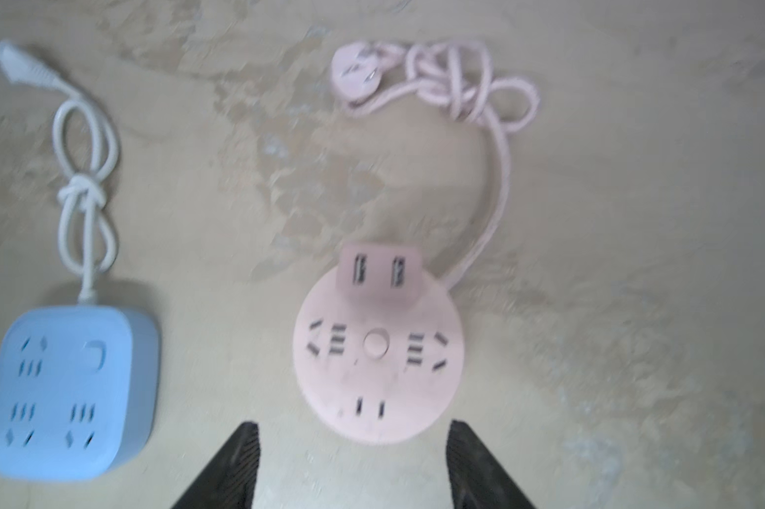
Which is horizontally closer to the image's right edge, the plug at (357, 65) or the blue square power strip at (71, 407)? The plug.
In standard pixel coordinates, does the blue square power strip at (71, 407) have a smaller x-coordinate than the pink round socket at (380, 399)? Yes.
